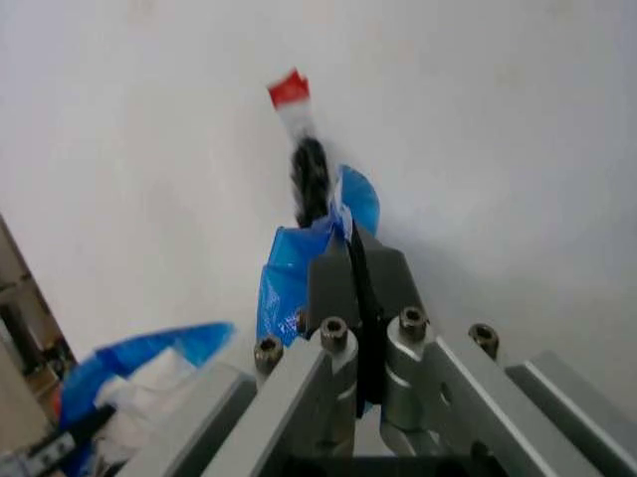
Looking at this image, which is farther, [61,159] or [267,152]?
[61,159]

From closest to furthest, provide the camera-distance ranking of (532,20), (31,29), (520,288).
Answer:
1. (532,20)
2. (520,288)
3. (31,29)

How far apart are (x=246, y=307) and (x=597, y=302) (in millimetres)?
516

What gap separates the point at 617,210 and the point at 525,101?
0.463ft

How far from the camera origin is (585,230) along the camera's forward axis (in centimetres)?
37.8

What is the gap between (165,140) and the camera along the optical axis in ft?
1.779

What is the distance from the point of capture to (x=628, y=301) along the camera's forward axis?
38.4 centimetres

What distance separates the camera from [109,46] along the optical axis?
528 millimetres

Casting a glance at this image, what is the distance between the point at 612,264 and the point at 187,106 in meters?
0.602

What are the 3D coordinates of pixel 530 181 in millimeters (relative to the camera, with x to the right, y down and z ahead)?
(261, -54, 383)

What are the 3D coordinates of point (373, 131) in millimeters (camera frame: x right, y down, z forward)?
(79, -110, 428)

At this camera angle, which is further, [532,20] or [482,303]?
[482,303]

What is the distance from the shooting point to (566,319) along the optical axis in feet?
1.351

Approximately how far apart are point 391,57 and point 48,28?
60.5 centimetres

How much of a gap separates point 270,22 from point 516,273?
1.350 feet

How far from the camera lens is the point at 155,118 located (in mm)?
537

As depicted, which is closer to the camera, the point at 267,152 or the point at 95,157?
the point at 267,152

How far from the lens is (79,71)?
22.30 inches

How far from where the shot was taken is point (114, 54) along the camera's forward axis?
528 mm

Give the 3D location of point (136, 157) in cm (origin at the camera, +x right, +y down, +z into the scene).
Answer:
(-31.8, -11.3, 57.2)

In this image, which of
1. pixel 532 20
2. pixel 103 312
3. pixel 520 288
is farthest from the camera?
pixel 103 312

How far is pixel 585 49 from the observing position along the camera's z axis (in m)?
0.333

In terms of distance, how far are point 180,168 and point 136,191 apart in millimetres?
115
